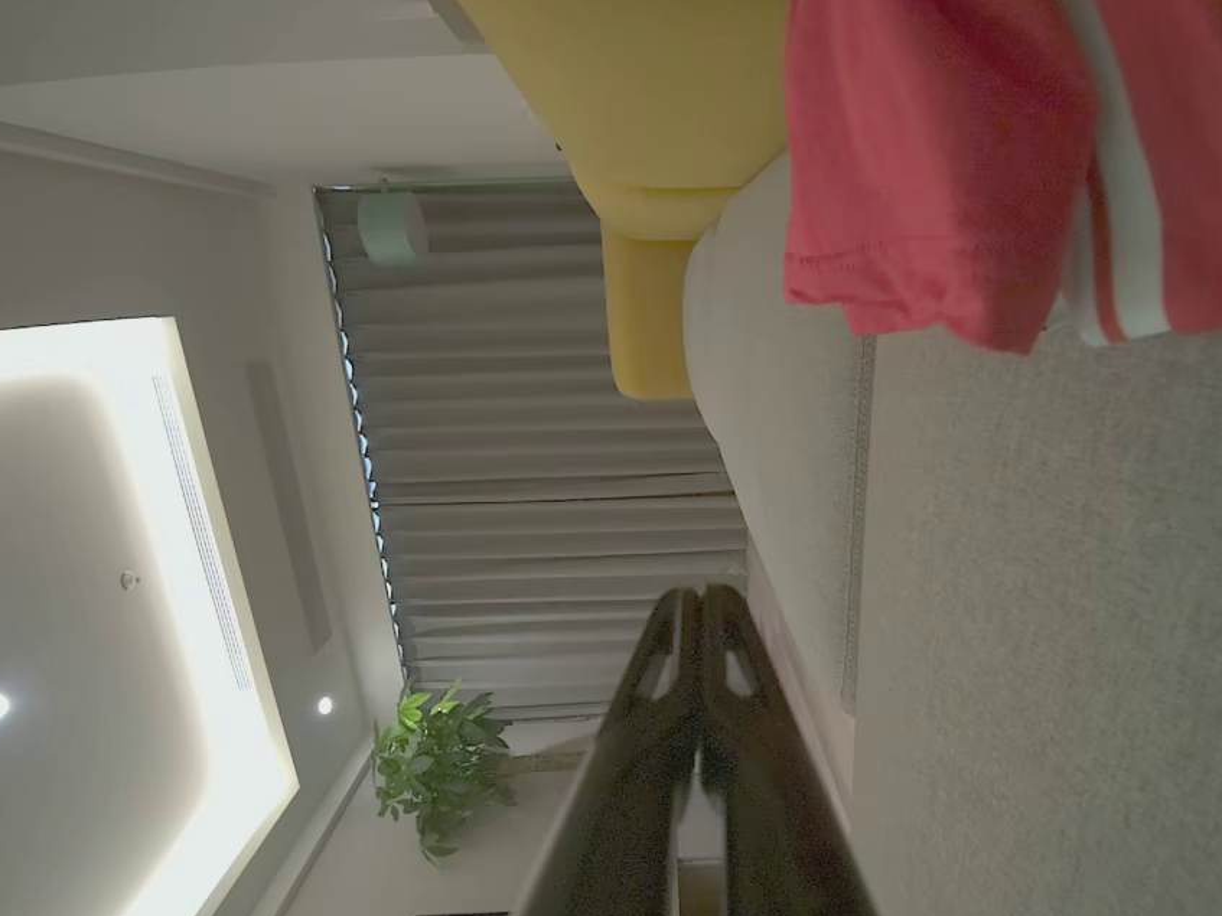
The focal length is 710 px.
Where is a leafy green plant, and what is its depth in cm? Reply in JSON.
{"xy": [439, 749], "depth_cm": 341.8}
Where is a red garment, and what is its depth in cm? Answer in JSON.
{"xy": [1042, 153], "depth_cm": 12.0}
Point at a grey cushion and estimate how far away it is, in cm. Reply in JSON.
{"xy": [779, 362], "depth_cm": 69.3}
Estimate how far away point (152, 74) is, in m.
1.533
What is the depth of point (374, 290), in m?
3.503
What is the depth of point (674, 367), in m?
2.840
